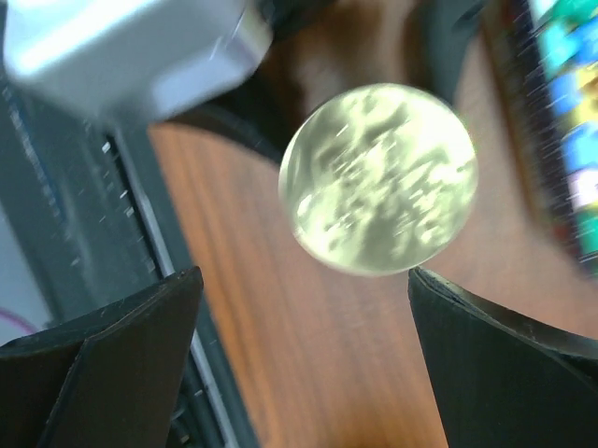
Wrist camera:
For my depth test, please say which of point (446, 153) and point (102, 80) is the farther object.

Point (446, 153) sits farther back.

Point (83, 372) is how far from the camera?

Looks like 72 millimeters.

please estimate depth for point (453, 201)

Looks like 153 millimeters.

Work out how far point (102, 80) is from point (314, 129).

About 102 millimeters, straight-line.

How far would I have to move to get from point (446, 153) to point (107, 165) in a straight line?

About 229 millimeters, straight-line.

